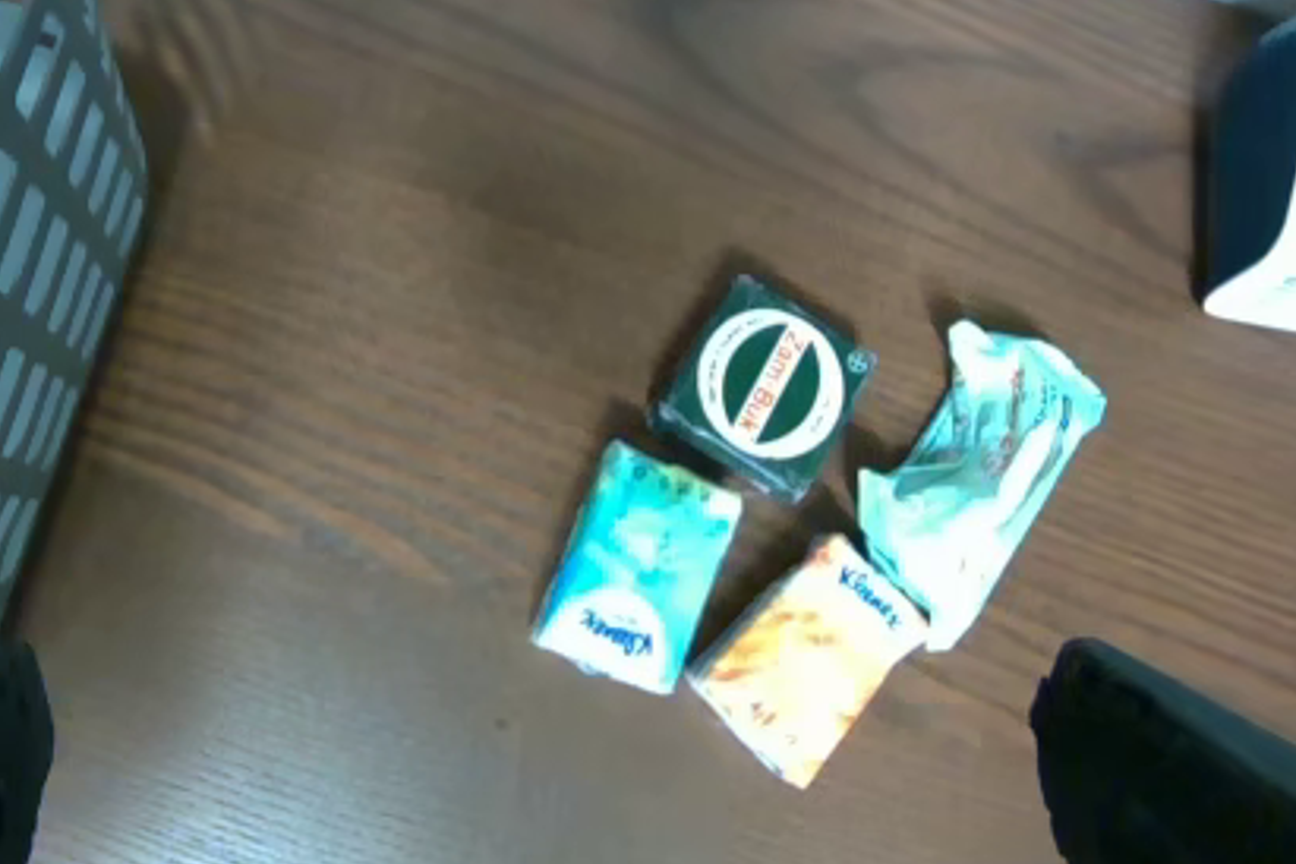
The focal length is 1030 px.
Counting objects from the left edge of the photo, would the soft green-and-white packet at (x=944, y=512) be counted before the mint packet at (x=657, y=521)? no
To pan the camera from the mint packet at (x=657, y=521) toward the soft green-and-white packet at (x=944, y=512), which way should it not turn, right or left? left
